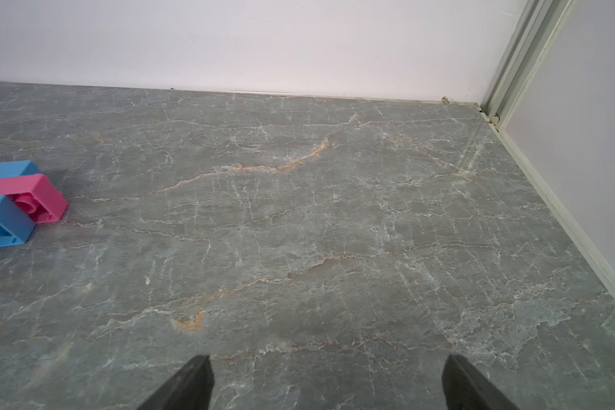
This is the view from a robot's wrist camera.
The TCP reaches the small pink brick at (31, 191) after a tool-frame translation of 0.219 meters left, 0.015 meters up and 0.123 meters forward.
